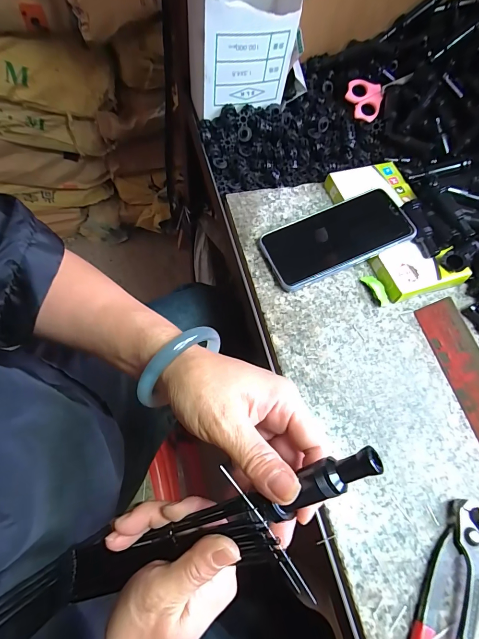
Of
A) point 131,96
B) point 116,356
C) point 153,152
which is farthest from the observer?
point 153,152

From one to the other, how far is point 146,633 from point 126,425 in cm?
28.9

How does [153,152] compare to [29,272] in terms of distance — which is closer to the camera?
[29,272]

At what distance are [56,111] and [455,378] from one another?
3.524 ft

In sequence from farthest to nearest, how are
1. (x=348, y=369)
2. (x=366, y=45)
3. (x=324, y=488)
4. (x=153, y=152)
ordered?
(x=153, y=152)
(x=366, y=45)
(x=348, y=369)
(x=324, y=488)

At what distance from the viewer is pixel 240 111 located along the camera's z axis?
446 mm

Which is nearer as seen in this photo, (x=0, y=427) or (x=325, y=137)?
(x=0, y=427)

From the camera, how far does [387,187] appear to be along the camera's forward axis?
0.410 meters

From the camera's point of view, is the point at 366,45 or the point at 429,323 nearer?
the point at 429,323

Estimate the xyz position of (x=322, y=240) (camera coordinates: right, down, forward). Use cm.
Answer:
(9.1, -8.7, 36.0)

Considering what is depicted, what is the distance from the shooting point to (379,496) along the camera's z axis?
0.271 meters

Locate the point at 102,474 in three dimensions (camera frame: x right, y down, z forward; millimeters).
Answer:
(-138, 157, 331)

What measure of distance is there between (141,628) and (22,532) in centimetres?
9.1

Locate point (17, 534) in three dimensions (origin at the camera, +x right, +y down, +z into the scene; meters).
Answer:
(-0.134, 0.129, 0.197)

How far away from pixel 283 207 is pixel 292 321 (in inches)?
6.14

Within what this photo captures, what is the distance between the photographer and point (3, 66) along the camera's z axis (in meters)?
0.765

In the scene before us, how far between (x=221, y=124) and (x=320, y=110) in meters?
0.151

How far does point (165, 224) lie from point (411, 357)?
1.087 meters

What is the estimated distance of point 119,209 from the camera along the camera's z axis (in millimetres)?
1233

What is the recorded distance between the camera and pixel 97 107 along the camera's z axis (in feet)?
2.848

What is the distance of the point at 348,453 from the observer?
11.10 inches

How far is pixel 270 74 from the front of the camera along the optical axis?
0.430 m

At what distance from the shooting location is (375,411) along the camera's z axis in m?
0.302
